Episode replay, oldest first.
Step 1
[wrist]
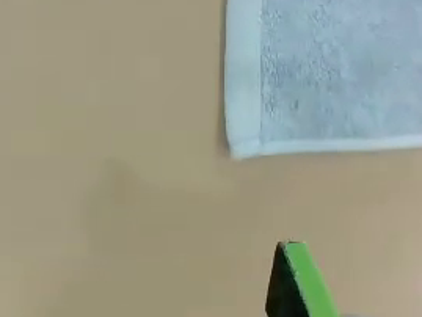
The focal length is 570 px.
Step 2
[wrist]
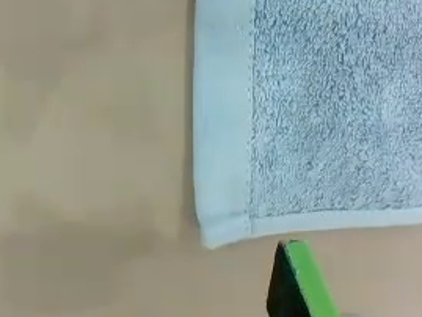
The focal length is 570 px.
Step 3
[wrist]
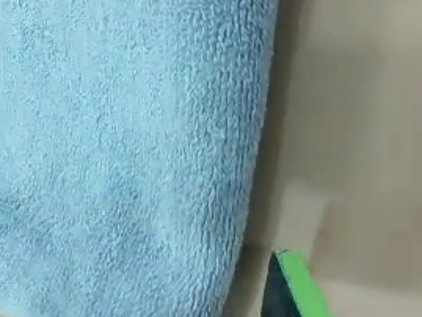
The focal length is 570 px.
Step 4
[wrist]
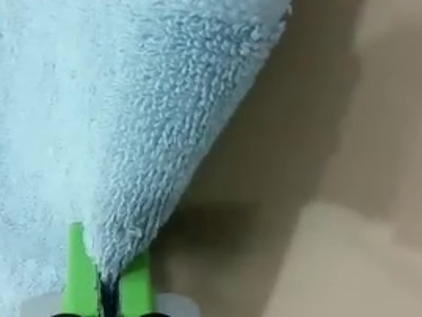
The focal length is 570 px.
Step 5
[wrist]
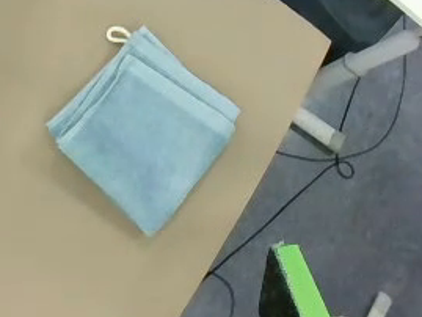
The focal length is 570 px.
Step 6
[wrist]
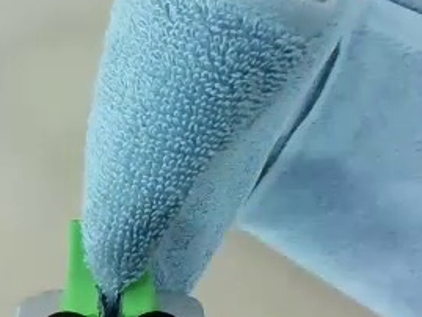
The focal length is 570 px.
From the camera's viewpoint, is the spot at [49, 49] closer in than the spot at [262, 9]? no
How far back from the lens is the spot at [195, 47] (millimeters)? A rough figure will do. around 120mm
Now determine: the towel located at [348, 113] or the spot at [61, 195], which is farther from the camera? the spot at [61, 195]
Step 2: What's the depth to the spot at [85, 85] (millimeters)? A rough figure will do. around 168mm
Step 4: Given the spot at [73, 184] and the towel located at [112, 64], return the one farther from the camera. the spot at [73, 184]
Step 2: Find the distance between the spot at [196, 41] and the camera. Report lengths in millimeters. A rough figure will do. around 169mm
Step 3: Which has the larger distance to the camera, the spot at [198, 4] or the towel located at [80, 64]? the towel located at [80, 64]
